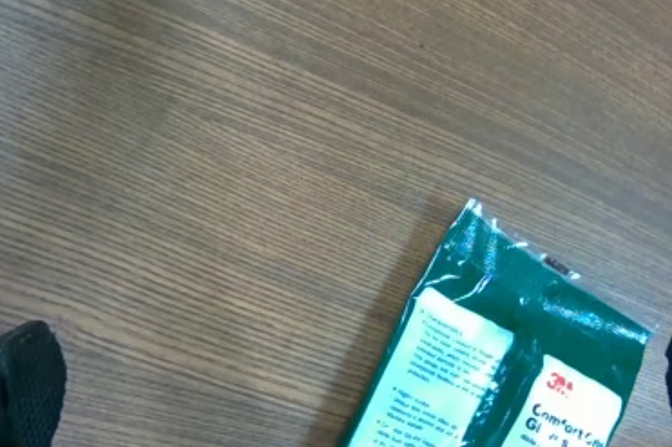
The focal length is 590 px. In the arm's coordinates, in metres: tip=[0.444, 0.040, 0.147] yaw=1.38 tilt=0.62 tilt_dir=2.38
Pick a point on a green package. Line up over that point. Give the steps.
Green package: at (506, 373)
Going straight down, the gripper lands at: (225, 247)
Error right in the picture ≈ 0.129 m
Error up in the picture ≈ -0.061 m
Picture right, in the arm's axes = (cos(yaw), sin(yaw)) = (cos(1.38), sin(1.38)) = (0.190, 0.982)
Picture up, in the arm's axes = (-sin(yaw), cos(yaw)) = (-0.982, 0.190)
Move = error right · picture right + error up · picture up = 0.129 · (0.190, 0.982) + (-0.061) · (-0.982, 0.190) = (0.084, 0.115) m
Target = tip + move = (0.444, 0.040) + (0.084, 0.115) = (0.528, 0.155) m
Length of the move = √(0.084² + 0.115²) = 0.142 m
Lined up already (within 0.02 m)? 0.142 ≥ 0.02, so no
